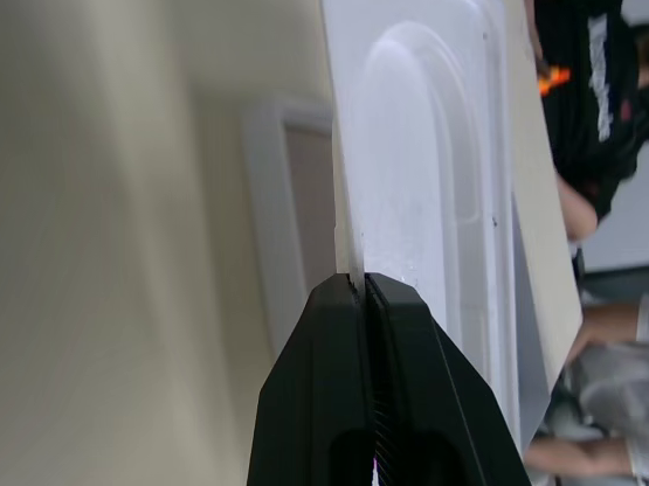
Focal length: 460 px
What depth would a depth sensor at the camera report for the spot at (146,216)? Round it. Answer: 0.14 meters
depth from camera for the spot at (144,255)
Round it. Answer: 0.13 meters
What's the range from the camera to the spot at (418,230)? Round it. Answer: 0.16 meters
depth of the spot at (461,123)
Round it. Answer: 0.18 meters
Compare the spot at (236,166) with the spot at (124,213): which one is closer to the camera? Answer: The spot at (124,213)
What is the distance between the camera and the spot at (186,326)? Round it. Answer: 0.14 meters
